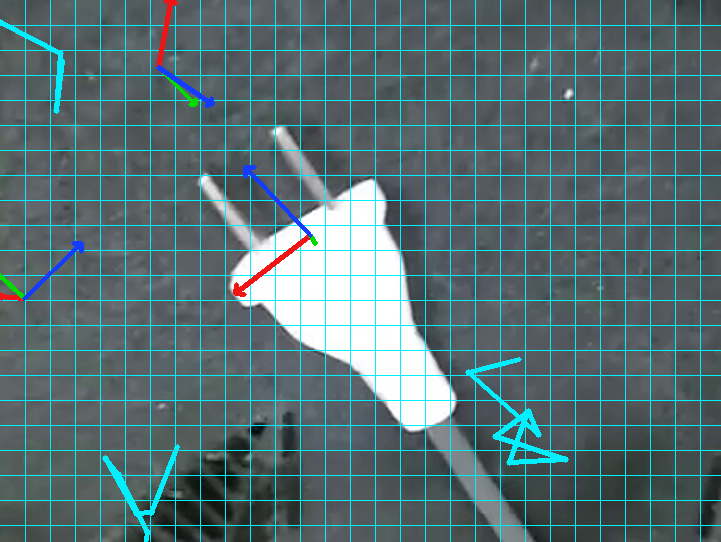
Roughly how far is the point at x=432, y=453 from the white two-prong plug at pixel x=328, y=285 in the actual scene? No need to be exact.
38 mm

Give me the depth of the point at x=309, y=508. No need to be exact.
152 mm

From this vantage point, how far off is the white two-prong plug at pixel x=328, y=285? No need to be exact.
130 mm

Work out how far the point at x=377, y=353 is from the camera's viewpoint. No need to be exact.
135 mm

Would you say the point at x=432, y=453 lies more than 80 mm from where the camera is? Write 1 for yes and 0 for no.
1

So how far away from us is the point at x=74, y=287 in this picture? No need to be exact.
135 mm

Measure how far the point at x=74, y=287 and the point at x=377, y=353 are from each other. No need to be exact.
48 mm

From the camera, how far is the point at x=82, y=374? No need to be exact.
141 mm

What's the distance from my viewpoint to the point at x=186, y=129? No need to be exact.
124 mm

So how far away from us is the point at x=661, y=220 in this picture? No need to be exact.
128 mm

